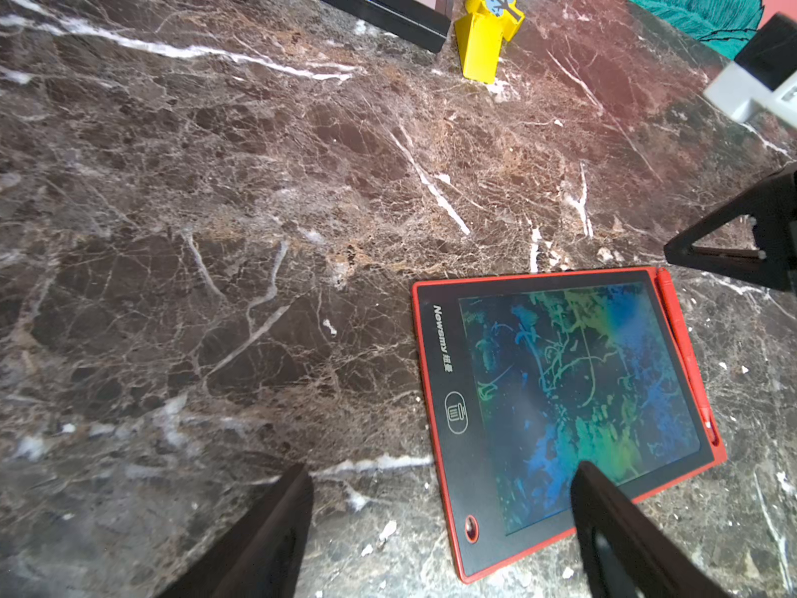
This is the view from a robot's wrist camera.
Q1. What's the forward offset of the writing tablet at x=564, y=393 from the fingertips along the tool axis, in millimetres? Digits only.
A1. 98

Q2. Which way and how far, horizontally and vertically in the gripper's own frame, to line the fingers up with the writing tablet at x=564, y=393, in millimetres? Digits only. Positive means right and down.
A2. (78, 61)

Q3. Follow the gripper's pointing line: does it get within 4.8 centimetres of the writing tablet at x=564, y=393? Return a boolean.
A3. false

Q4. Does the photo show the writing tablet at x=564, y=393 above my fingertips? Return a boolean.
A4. true

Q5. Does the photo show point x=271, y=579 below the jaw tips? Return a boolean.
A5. true

